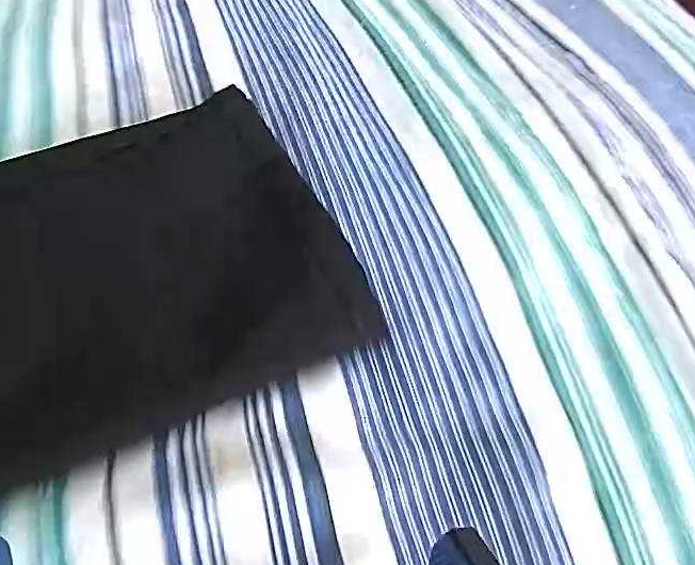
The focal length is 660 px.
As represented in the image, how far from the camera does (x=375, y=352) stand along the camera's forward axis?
23.5 cm

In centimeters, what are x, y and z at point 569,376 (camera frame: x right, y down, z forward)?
(8.5, 3.3, 23.6)

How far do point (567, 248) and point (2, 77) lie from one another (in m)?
0.32

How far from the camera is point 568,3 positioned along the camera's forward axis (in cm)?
42.5

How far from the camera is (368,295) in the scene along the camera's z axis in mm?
250

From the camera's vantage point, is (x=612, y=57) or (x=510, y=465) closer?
(x=510, y=465)

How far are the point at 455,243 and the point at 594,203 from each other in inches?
3.13

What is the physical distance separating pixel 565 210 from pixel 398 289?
0.316 feet

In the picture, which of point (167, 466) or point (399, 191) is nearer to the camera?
point (167, 466)

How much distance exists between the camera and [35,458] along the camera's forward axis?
0.19 metres

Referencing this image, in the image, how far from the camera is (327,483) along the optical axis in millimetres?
204

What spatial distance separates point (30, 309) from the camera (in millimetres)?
228

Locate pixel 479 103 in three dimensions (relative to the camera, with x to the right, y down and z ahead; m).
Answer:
(0.071, -0.094, 0.334)

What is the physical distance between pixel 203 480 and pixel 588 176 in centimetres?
23.0

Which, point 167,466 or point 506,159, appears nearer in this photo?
point 167,466

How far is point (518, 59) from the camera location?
1.203 ft

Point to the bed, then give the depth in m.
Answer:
(528,228), 0.281 m

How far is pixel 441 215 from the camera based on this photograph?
281 mm
